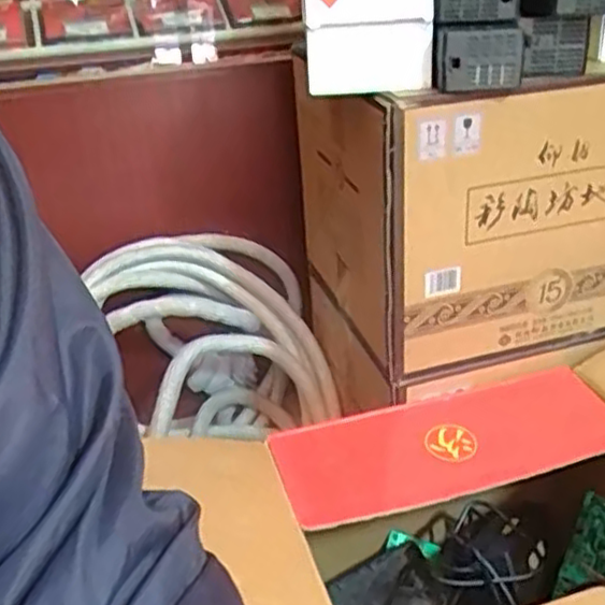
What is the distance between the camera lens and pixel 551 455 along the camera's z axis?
75.2 cm

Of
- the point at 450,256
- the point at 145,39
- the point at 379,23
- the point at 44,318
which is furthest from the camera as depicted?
the point at 145,39

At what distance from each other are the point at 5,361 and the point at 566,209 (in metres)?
0.66

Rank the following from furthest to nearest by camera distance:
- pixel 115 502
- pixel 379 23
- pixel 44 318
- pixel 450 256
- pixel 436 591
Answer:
pixel 436 591 → pixel 450 256 → pixel 379 23 → pixel 115 502 → pixel 44 318

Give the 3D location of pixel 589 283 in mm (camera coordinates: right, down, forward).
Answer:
(328, -22, 833)

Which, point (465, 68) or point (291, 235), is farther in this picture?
point (291, 235)

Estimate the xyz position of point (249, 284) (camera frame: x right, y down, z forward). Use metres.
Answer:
(-0.076, -0.027, 1.090)

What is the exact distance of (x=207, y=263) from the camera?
108.5 centimetres

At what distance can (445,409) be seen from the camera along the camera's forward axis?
81.9 cm

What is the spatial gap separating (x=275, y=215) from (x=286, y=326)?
0.530 ft

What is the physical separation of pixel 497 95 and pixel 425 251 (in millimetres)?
166

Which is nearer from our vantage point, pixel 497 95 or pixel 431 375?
pixel 497 95

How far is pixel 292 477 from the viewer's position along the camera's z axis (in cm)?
74.0

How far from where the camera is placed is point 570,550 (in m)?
0.82

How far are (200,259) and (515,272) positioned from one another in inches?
18.78

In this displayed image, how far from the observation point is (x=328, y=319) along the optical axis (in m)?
1.04

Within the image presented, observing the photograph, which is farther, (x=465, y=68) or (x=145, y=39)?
(x=145, y=39)

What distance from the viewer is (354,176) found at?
80.1 centimetres

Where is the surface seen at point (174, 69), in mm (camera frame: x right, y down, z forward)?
(-171, -312, 996)

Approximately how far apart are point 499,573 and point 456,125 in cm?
45.1

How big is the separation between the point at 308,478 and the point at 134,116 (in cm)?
57.4

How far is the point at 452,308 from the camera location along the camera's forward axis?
79.4 centimetres

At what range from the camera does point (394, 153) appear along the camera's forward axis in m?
0.68
